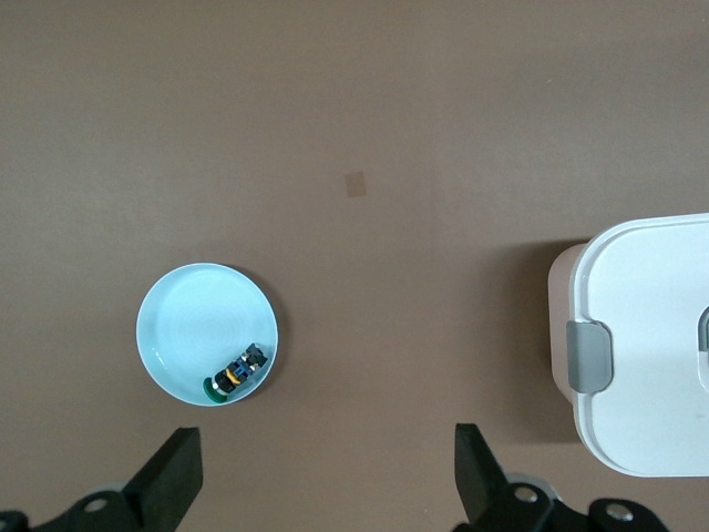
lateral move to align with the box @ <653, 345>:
right by 11in
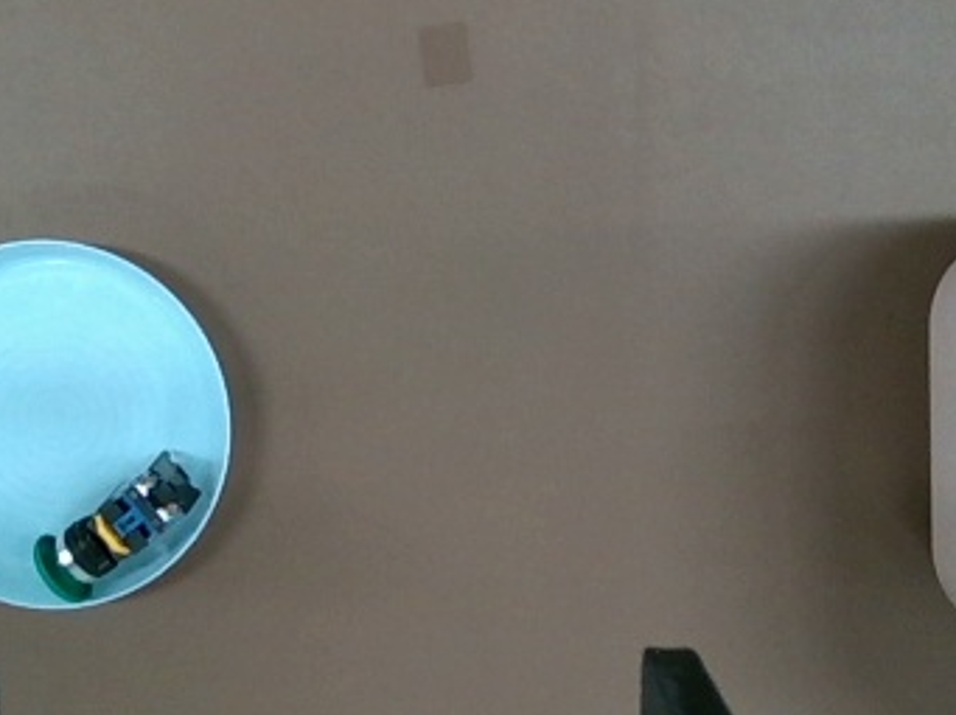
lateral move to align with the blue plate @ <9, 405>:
left by 7in
